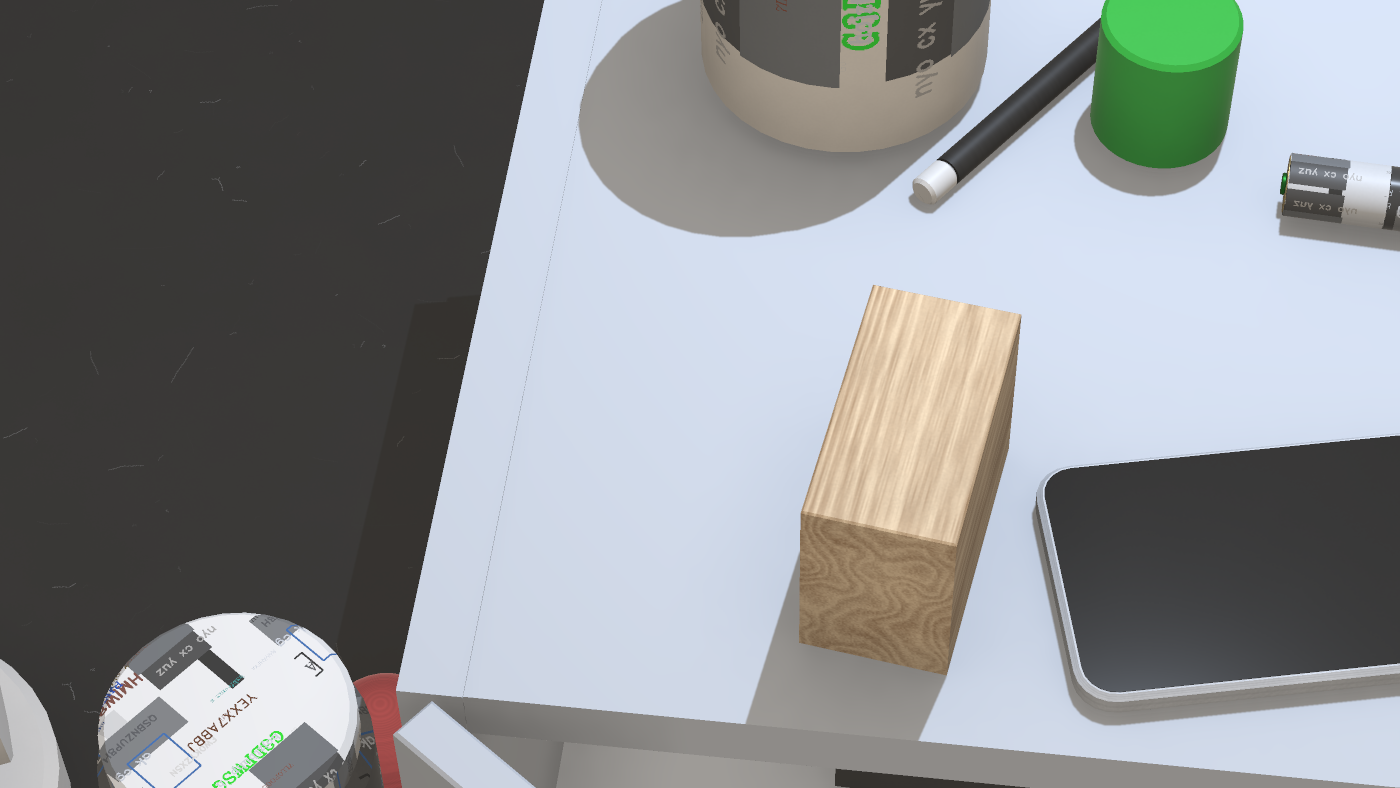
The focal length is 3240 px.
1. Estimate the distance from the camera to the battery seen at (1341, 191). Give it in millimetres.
approx. 922 millimeters
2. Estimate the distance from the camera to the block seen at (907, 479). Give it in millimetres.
approx. 809 millimeters
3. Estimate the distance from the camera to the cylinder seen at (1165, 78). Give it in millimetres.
approx. 918 millimeters
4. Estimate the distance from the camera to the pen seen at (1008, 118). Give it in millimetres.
approx. 951 millimeters
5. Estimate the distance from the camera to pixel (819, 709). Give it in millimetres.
approx. 838 millimeters
